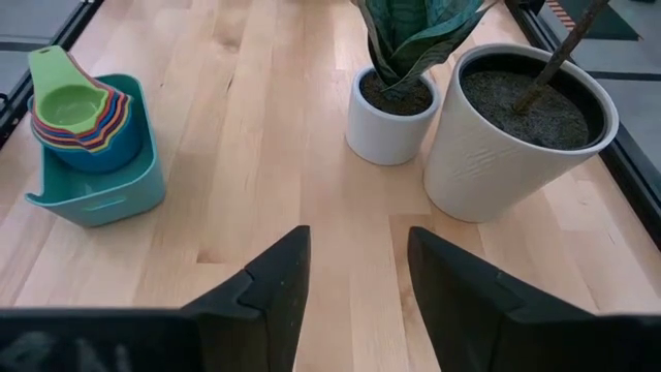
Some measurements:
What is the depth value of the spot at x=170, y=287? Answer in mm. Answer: 293 mm.
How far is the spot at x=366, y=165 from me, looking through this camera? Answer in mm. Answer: 392 mm.
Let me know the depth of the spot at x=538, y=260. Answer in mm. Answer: 339 mm.
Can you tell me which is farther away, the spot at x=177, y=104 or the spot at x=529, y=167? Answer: The spot at x=177, y=104.
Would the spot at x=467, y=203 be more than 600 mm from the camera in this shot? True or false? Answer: False.
